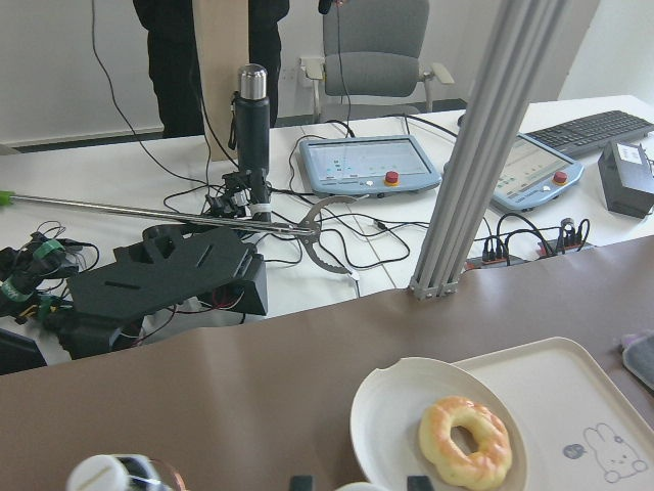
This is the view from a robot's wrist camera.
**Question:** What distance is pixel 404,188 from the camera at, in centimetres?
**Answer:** Roughly 103.5 cm

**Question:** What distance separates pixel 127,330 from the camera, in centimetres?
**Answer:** Roughly 66.3 cm

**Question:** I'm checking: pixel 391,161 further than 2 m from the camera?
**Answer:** Nope

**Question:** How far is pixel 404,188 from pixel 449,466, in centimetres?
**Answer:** Roughly 65.4 cm

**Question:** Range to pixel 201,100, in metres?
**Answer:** Roughly 1.065 m

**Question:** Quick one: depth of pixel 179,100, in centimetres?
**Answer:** Roughly 136.3 cm

